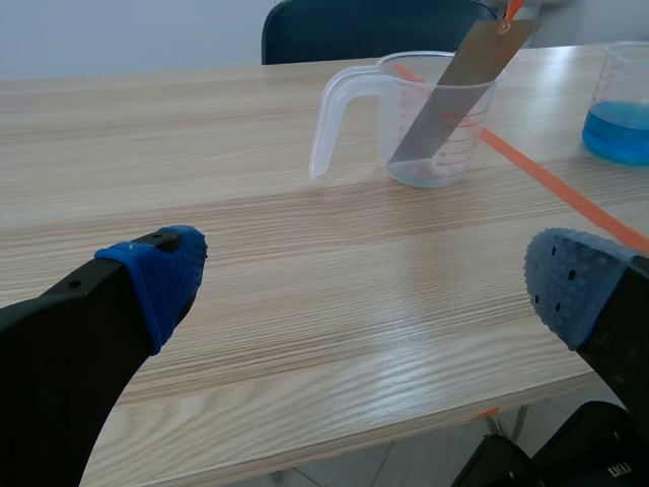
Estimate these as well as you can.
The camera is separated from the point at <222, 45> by 1.343 metres.
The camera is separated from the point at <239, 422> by 0.170 metres.
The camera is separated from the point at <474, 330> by 0.212 metres.
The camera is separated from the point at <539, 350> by 0.201 metres.
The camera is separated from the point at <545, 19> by 1.982 metres.
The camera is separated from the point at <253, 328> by 0.212 metres.
